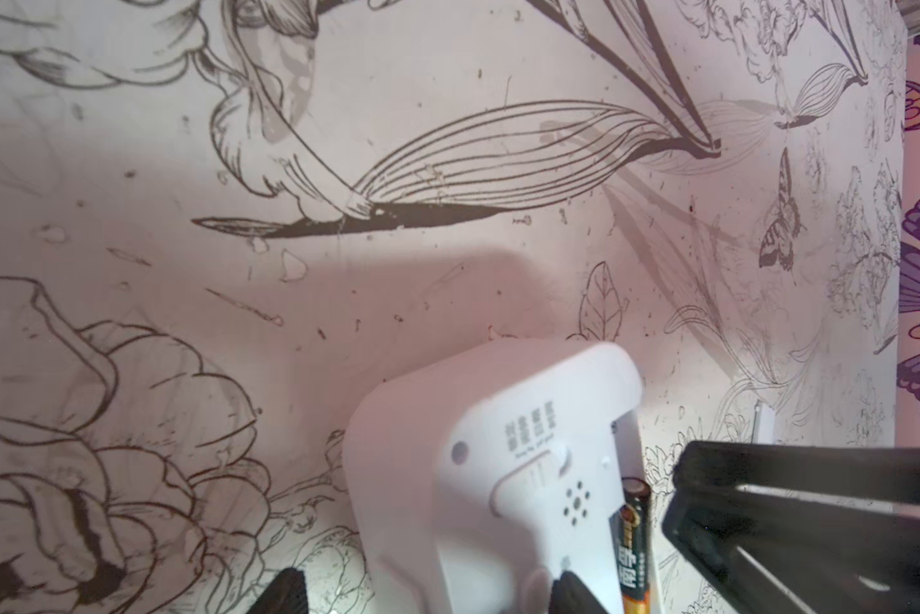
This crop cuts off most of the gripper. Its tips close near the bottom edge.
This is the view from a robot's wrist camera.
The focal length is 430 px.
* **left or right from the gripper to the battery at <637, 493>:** right
